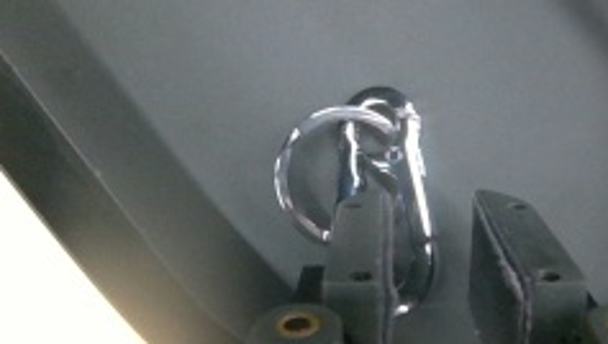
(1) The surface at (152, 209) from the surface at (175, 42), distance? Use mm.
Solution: about 38 mm
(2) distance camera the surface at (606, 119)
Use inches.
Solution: about 4.8 in
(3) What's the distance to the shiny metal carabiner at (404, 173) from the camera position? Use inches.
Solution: about 4.3 in
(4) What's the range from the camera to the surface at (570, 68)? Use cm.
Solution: about 12.3 cm
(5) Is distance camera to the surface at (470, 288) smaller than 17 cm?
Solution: yes
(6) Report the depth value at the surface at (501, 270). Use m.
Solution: about 0.080 m
